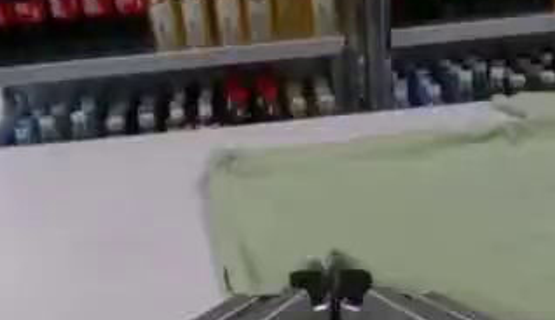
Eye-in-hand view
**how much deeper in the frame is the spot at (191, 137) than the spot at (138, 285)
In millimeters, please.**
237 mm

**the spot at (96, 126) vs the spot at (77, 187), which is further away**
The spot at (96, 126)

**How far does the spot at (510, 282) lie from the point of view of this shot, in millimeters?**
355 mm

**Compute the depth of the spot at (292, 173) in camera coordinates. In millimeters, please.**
523 mm

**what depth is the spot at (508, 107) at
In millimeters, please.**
627 mm

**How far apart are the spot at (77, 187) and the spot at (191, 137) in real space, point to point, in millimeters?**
138 mm

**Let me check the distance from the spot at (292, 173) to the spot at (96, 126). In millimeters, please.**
948 mm

